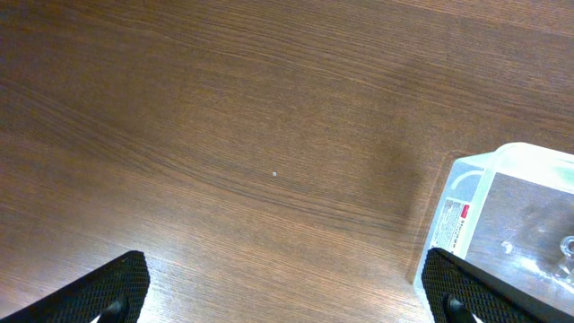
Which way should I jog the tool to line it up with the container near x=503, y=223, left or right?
right
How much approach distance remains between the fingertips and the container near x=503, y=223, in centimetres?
approximately 19.1 centimetres
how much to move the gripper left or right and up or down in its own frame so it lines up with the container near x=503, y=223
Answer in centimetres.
right: 24.3 centimetres; down: 13.3 centimetres
